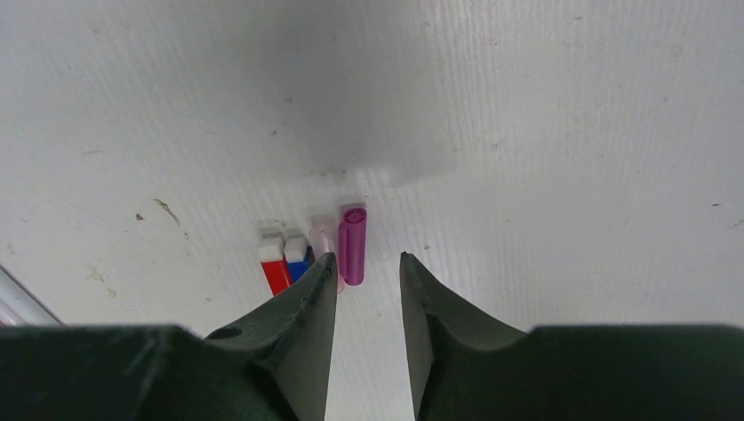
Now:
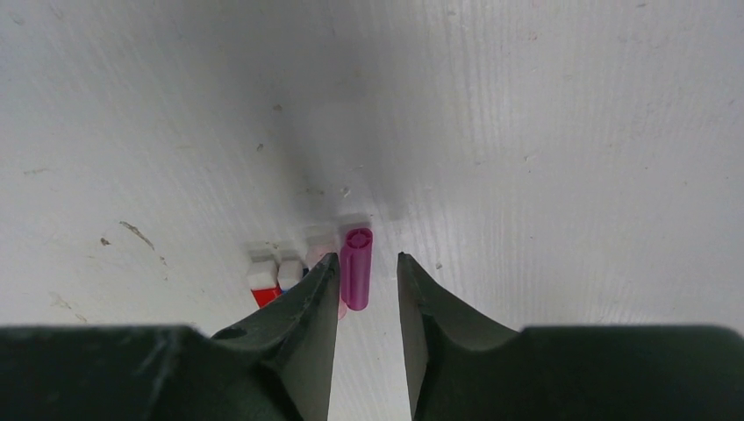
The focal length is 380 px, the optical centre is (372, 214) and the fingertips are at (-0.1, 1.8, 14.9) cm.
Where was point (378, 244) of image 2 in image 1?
[371, 222]
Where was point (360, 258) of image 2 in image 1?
[355, 232]
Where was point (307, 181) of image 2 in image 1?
[311, 164]
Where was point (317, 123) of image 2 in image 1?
[320, 113]
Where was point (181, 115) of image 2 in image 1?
[211, 105]
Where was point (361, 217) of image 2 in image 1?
[357, 197]
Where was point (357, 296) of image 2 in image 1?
[353, 269]
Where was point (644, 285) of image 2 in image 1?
[616, 271]
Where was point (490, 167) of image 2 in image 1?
[466, 153]
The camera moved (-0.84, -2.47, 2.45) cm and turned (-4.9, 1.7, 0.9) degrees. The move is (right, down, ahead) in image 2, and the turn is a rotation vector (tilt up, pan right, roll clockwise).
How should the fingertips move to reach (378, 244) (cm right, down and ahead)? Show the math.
Match in image 1: (371, 222)
Lens distortion: small
With the camera's turn undone = (371, 222) rotated by (4.9, -1.7, -0.9) degrees = (360, 190)
Disparity in y = 190 - 244 = -54 px
Pixels from centre = 190 - 214 = -24 px
Depth = (focal length * move down - pixels from centre * move ahead) / disparity = (380 * (-2.47) - (-24) * 2.45) / (-54) = (-938.6 - (-58.8)) / (-54) = -879.8 / (-54) = 16.3 cm
Right of the camera = (x - centre x) * depth / focal length = (378 - 372) * 16.3 / 380 = 0.3 cm
Down from the camera = (y - centre y) * depth / focal length = (244 - 214) * 16.3 / 380 = 1.3 cm
Offset = (right, down, depth) - fingertips = (0.3, 1.3, 16.3) - (-0.1, 1.8, 14.9) = (0.4, -0.5, 1.4) cm
Between the fingers? maybe
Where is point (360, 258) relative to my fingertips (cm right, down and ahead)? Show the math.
Match in image 1: (355, 232)
Lens distortion: small
With the camera's turn undone = (355, 232) rotated by (4.9, -1.7, -0.9) degrees = (344, 200)
Disparity in y = 200 - 258 = -58 px
Pixels from centre = 200 - 214 = -14 px
Depth = (focal length * move down - pixels from centre * move ahead) / disparity = (380 * (-2.47) - (-14) * 2.45) / (-58) = (-938.6 - (-34.3)) / (-58) = -904.3 / (-58) = 15.6 cm
Right of the camera = (x - centre x) * depth / focal length = (360 - 372) * 15.6 / 380 = -0.5 cm
Down from the camera = (y - centre y) * depth / focal length = (258 - 214) * 15.6 / 380 = 1.8 cm
Offset = (right, down, depth) - fingertips = (-0.5, 1.8, 15.6) - (-0.1, 1.8, 14.9) = (-0.4, 0.0, 0.7) cm
Between the fingers? yes
